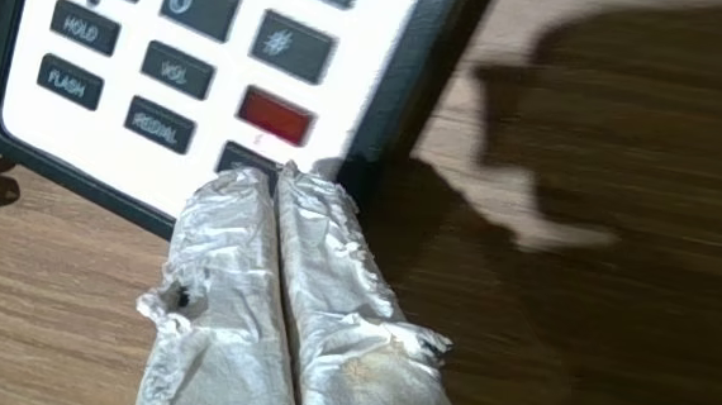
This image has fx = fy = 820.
<question>Is pixel (319, 15) out past 70 mm from the camera?</question>
<answer>Yes</answer>
<question>Compared with pixel (124, 265), is pixel (711, 57) closer to the camera?</question>
<answer>Yes</answer>
<question>Which one's further back, pixel (226, 84) or pixel (441, 225)?</question>
<answer>Pixel (441, 225)</answer>
<question>Quick one: depth of pixel (328, 53)? (in mm)</question>
<answer>About 147 mm</answer>
<question>How far is pixel (286, 348) from me, looking through this camera? (in mm)</question>
<answer>About 88 mm</answer>
